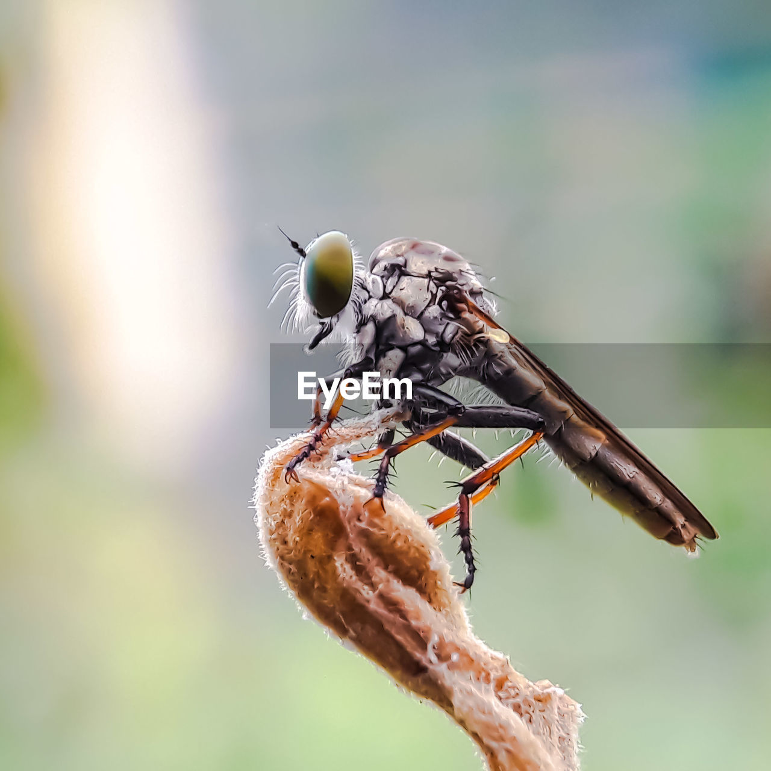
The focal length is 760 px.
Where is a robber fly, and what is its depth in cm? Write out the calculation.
Pixel: (465, 341)
Endpoints: (289, 240), (696, 545)
Size in the image = √((696 - 289)² + (545 - 240)²) = 509 px
Real size ≈ 1.5 cm
Distance from the camera = focal length × real size / size in the image = 760 × 1.5 / 509 = 2.2 cm
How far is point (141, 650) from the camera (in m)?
0.028
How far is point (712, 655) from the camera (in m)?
0.027
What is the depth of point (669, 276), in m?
0.028
